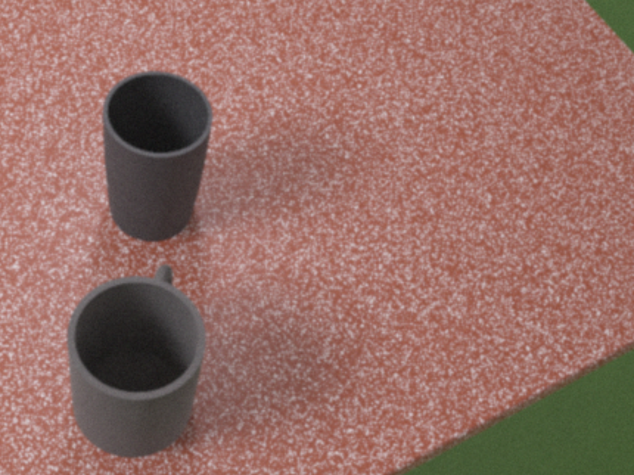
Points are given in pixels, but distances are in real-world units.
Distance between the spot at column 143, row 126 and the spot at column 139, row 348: 17.1 centimeters
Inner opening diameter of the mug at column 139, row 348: 7.7 centimeters
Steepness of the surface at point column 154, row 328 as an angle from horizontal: 90°
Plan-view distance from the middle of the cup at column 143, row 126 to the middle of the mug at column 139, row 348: 16.9 centimeters
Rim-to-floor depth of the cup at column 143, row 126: 11.3 centimeters
